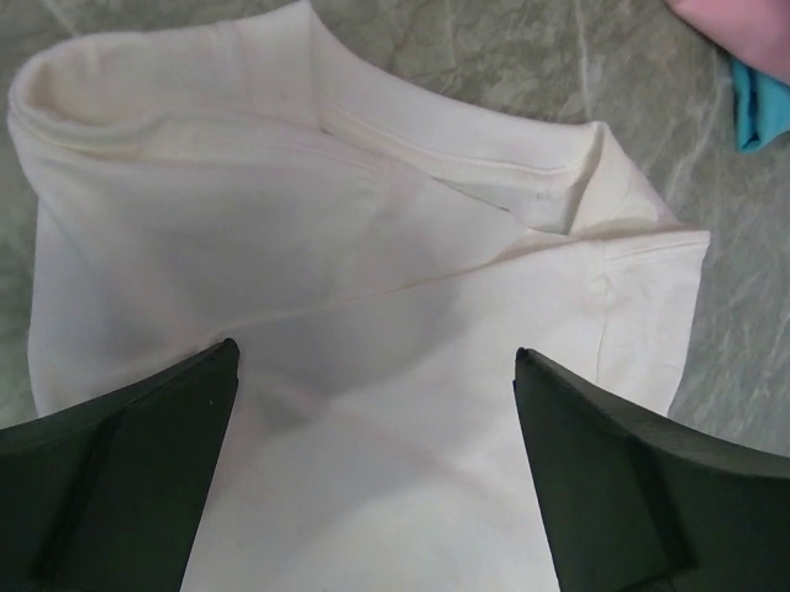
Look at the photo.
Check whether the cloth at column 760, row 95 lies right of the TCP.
Yes
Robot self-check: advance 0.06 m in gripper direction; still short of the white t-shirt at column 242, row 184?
No
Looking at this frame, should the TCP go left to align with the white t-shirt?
Yes
